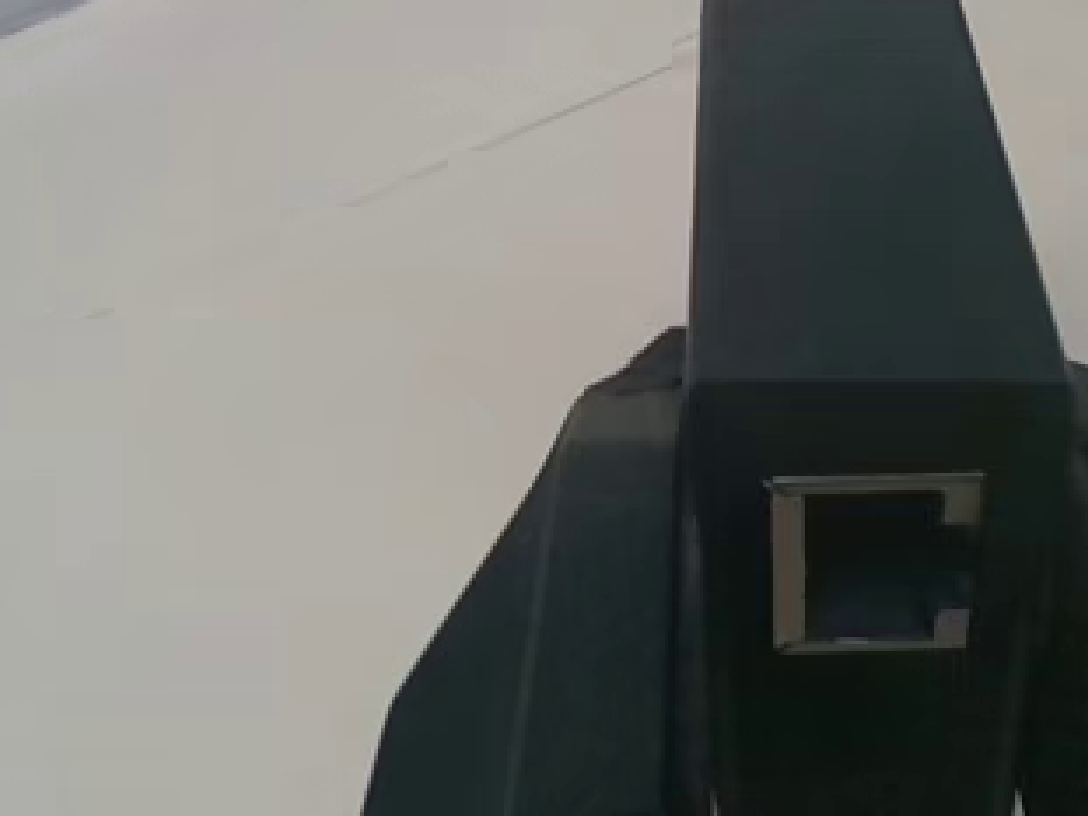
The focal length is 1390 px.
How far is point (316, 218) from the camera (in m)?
0.209
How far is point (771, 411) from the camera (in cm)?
6.9
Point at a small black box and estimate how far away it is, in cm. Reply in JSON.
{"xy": [879, 383], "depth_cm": 6.8}
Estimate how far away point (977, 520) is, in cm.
7.2
